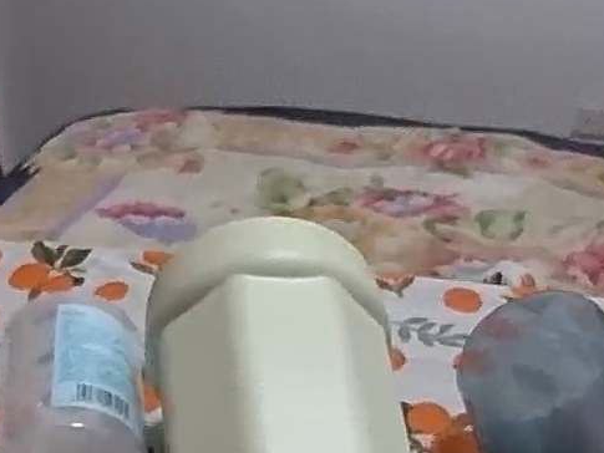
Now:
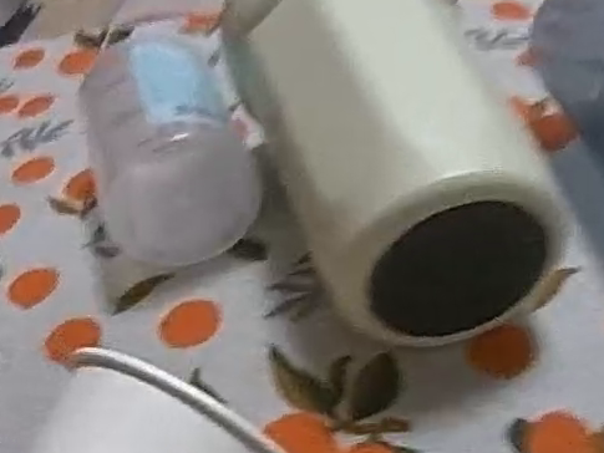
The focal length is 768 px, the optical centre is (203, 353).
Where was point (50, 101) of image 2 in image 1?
out of view
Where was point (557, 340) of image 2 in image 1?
out of view
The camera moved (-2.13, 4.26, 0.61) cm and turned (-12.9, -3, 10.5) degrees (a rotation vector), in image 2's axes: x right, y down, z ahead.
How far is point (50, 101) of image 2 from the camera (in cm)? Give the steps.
In image 1: out of view, so can't triangulate
Depth by eye: about 38.3 cm
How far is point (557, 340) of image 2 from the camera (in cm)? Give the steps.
In image 1: out of view, so can't triangulate
Depth by eye: about 21.4 cm
